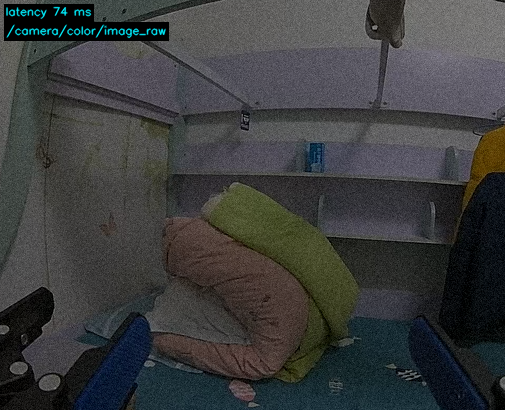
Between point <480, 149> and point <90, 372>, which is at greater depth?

Point <480, 149> lies farther out.

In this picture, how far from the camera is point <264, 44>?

1.44 metres.

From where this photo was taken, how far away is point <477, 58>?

The depth is 1.07 metres.

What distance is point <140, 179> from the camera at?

It's roughly 1.37 metres from the lens.

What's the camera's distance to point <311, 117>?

1.40 metres.

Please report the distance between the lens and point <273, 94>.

Somewhere near 1.43 metres.

